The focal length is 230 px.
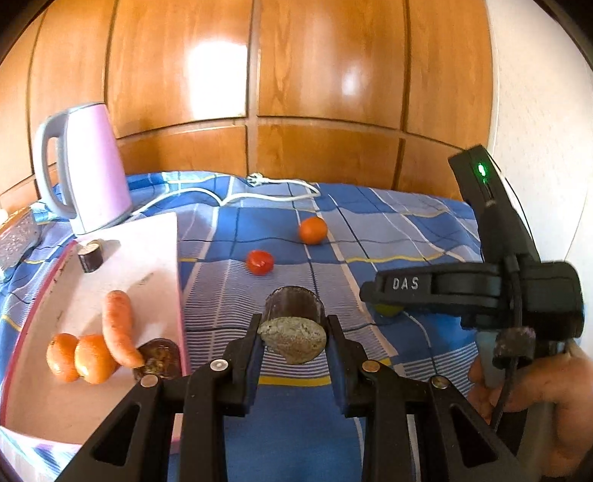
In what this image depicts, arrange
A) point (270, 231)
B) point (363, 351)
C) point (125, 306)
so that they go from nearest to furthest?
point (363, 351)
point (125, 306)
point (270, 231)

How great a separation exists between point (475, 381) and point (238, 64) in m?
0.62

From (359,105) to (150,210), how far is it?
0.52m

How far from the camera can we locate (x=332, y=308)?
0.21 metres

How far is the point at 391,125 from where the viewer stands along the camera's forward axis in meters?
0.52

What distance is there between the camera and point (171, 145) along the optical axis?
0.47 m

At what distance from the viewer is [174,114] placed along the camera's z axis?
0.43 meters

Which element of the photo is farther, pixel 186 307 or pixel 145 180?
pixel 145 180

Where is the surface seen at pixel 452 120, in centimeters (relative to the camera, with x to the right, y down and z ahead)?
(46.0, -36.8, 51.2)

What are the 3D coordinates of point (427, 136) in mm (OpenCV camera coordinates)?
(366, -301, 536)

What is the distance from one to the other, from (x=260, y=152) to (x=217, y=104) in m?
0.16

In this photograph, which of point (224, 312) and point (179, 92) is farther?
point (179, 92)

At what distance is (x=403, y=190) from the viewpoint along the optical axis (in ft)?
2.01

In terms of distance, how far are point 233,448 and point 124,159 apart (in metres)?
0.64

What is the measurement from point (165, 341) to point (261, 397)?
0.07 m

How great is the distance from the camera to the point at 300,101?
1.536 feet

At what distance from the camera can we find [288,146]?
0.52 metres

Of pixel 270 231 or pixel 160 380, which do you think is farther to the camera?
pixel 270 231

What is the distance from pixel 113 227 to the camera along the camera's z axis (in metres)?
0.27

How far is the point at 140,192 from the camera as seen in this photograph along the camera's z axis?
46.7cm

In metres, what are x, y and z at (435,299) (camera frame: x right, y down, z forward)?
(0.065, 0.026, 0.093)

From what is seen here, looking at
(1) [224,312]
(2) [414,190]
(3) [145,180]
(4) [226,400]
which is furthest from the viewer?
(2) [414,190]

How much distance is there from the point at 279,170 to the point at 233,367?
1.707ft
